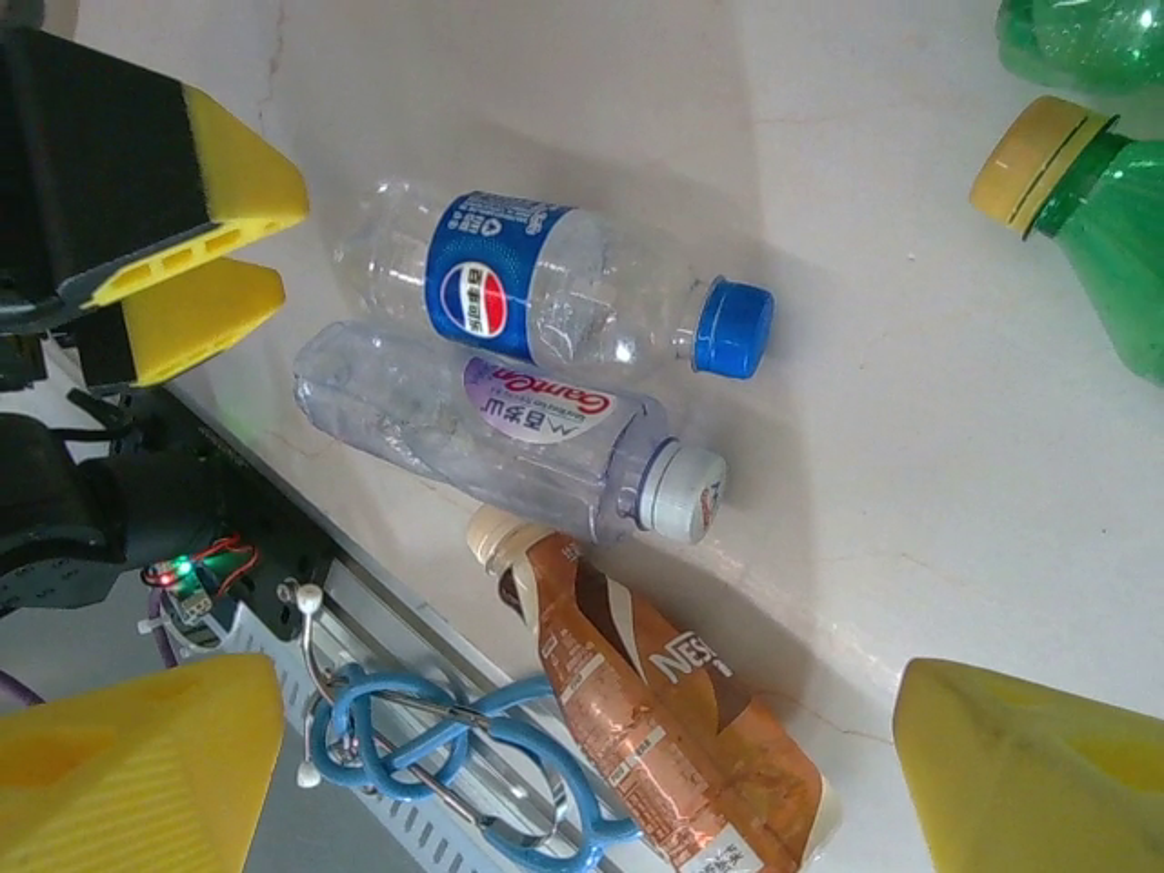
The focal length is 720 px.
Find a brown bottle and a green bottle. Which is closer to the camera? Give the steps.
Brown bottle: pixel (724, 795), depth ≈ 21.1 cm
Green bottle: pixel (1061, 44), depth ≈ 16.5 cm
Depths: 16.5 < 21.1
Closer: green bottle
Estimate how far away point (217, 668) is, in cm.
8.5
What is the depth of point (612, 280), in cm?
23.6
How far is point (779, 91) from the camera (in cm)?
23.9
